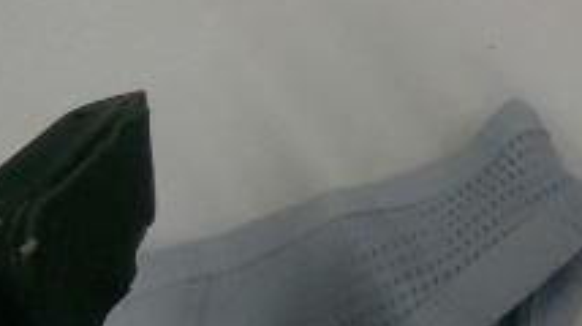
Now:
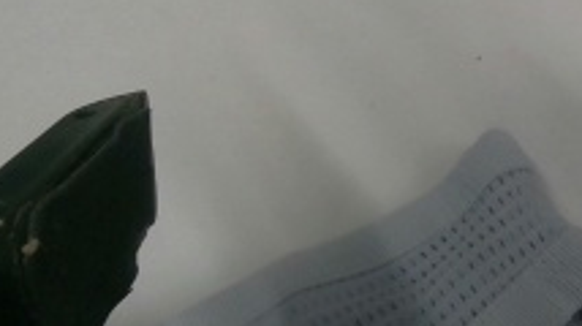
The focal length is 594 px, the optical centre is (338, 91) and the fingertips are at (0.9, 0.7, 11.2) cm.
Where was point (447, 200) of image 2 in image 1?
[473, 155]
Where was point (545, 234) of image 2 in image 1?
[557, 184]
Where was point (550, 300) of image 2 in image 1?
[560, 234]
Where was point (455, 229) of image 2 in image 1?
[479, 178]
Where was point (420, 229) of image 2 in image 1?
[447, 178]
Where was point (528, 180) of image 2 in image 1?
[544, 140]
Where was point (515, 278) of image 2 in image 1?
[532, 215]
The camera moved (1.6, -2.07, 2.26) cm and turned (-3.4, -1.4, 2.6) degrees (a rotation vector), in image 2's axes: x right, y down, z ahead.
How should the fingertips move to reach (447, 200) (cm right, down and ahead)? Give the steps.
Match in image 1: (473, 155)
Lens distortion: small
Without the rotation = (473, 155) rotated by (3.4, 1.4, -2.6) degrees = (490, 113)
Parallax in y = 113 − 200 = -87 px
Pixels from centre = 113 − 91 = 22 px
Depth = (focal length × move down − pixels from centre × move ahead) ÷ parallax = (594 × (-2.07) − 22 × 2.26) ÷ (-87) = (-1229.58 − 49.72) ÷ (-87) = -1279.3 ÷ (-87) = 14.7 cm
Right of the camera = (x − centre x) × depth ÷ focal length = (447 − 338) × 14.7 ÷ 594 = 2.7 cm
Down from the camera = (y − centre y) × depth ÷ focal length = (200 − 91) × 14.7 ÷ 594 = 2.7 cm
From the fingertips = (right, down, depth) − fingertips = (2.7, 2.7, 14.7) − (0.9, 0.7, 11.2) = (1.8, 2.0, 3.5) cm
Between the fingers? no
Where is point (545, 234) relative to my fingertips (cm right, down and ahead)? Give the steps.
Match in image 1: (557, 184)
Lens distortion: small
Without the rotation = (557, 184) rotated by (3.4, 1.4, -2.6) degrees = (575, 139)
Parallax in y = 139 − 234 = -95 px
Pixels from centre = 139 − 91 = 48 px
Depth = (focal length × move down − pixels from centre × move ahead) ÷ parallax = (594 × (-2.07) − 48 × 2.26) ÷ (-95) = (-1229.58 − 108.48) ÷ (-95) = -1338.06 ÷ (-95) = 14.1 cm
Right of the camera = (x − centre x) × depth ÷ focal length = (545 − 338) × 14.1 ÷ 594 = 4.9 cm
Down from the camera = (y − centre y) × depth ÷ focal length = (234 − 91) × 14.1 ÷ 594 = 3.4 cm
From the fingertips = (right, down, depth) − fingertips = (4.9, 3.4, 14.1) − (0.9, 0.7, 11.2) = (4.0, 2.7, 2.9) cm
Between the fingers? no
